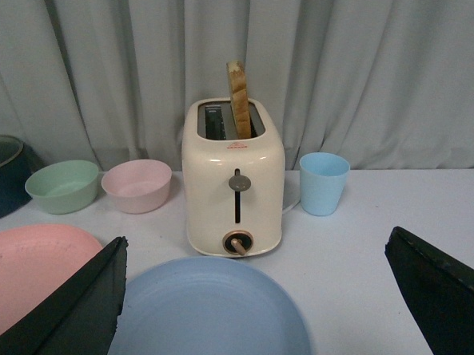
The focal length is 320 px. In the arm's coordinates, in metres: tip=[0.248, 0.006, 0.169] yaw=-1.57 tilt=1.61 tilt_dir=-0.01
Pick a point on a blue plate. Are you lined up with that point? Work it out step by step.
Blue plate: at (202, 307)
Going straight down, the gripper lands: below the image
Error right in the image ≈ -0.033 m
Error up in the image ≈ 0.171 m
Image right, in the arm's axes = (cos(yaw), sin(yaw)) = (cos(-1.57), sin(-1.57)) = (0.001, -1.000)
Image up, in the arm's axes = (-sin(yaw), cos(yaw)) = (1.000, 0.001)
Move = error right × image right + error up × image up = -0.033 × (0.001, -1.000) + 0.171 × (1.000, 0.001) = (0.171, 0.033) m
New position = tip + move = (0.248, 0.006) + (0.171, 0.033) = (0.419, 0.039) m
Distance to move = √(0.171² + 0.033²) = 0.174 m
Lined up (within 0.02 m)? 0.174 ≥ 0.02, so no
